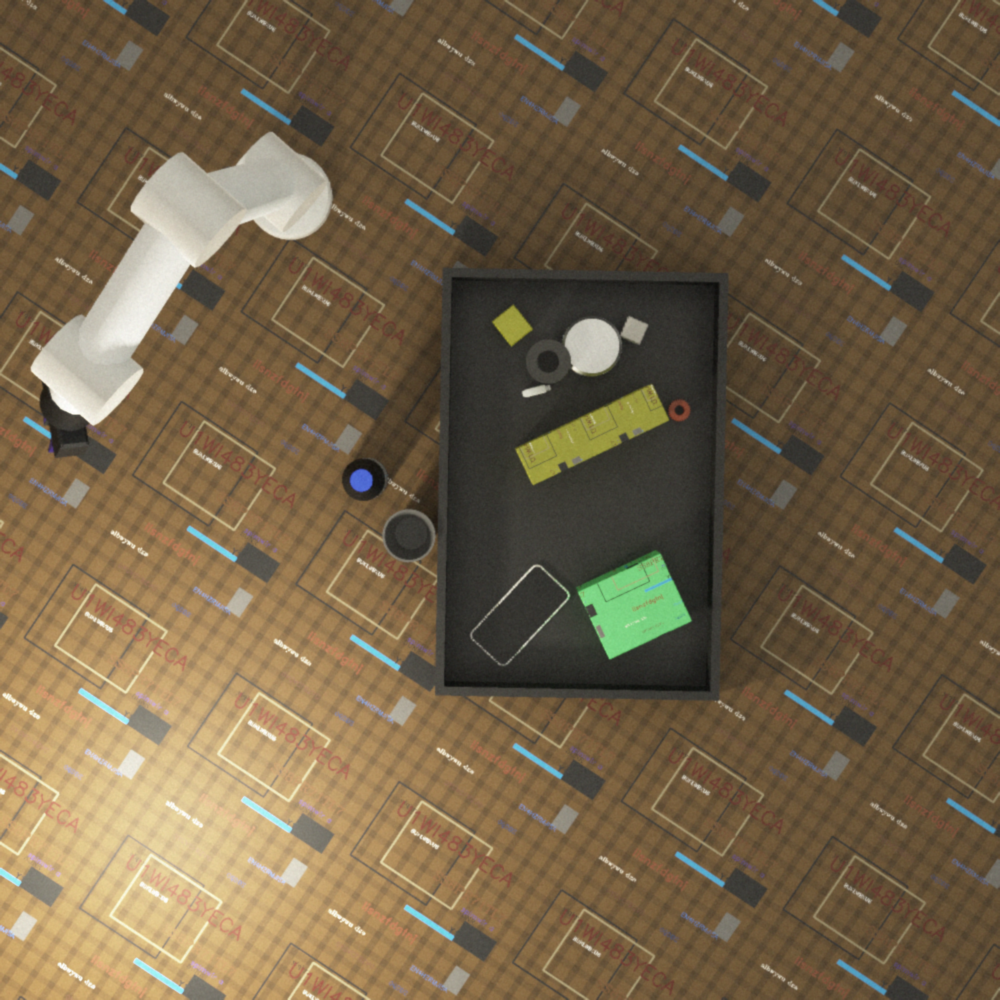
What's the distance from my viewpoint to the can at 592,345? Roughly 3.15 m.
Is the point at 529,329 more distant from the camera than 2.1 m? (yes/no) Yes.
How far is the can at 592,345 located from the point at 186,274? Roughly 0.59 m.
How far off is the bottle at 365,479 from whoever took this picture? Roughly 3.05 m.
